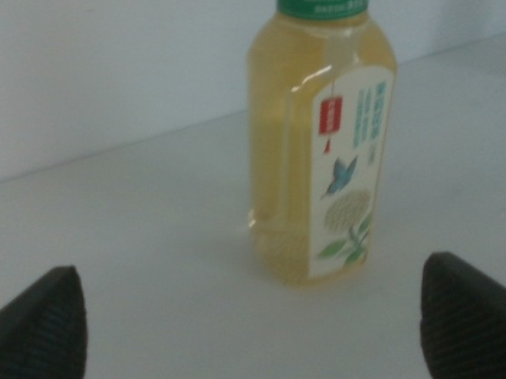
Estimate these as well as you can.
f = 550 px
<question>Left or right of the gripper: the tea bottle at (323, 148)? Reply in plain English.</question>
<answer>The answer is right.</answer>
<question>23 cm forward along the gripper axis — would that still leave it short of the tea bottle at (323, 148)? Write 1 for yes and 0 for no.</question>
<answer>0</answer>
